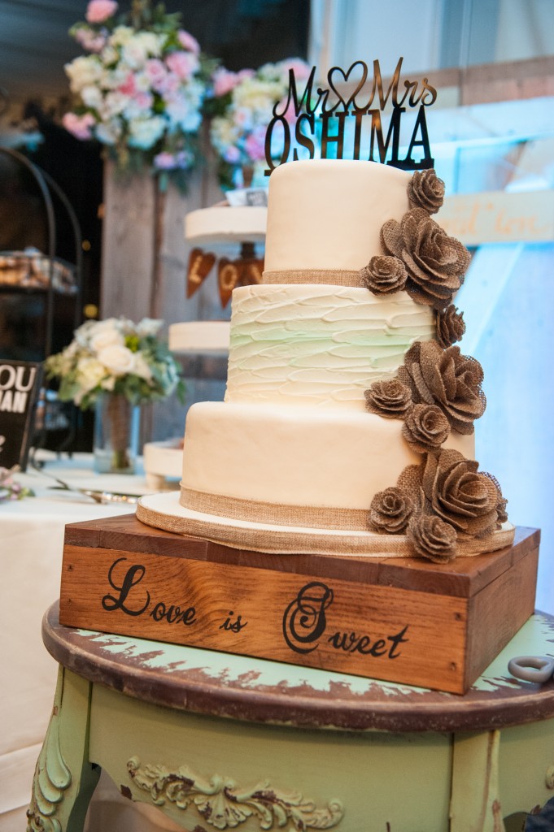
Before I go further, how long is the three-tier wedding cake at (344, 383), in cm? 38
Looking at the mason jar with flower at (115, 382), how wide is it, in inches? 9
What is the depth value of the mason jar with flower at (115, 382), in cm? 201
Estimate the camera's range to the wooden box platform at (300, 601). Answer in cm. 114
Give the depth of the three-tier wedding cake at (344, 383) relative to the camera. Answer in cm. 123
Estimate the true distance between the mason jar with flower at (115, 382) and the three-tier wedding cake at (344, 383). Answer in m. 0.85
